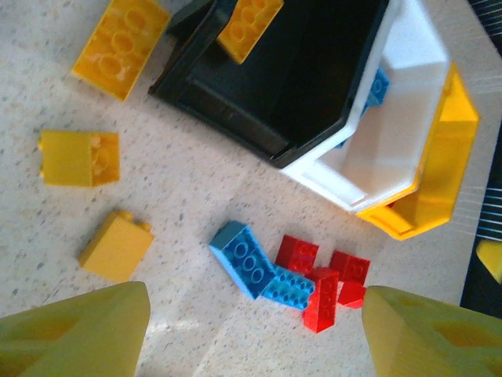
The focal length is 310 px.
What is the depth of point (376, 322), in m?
0.08
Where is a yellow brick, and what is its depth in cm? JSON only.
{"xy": [121, 243], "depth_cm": 19.9}
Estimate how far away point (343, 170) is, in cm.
34.3
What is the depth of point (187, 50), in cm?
16.3
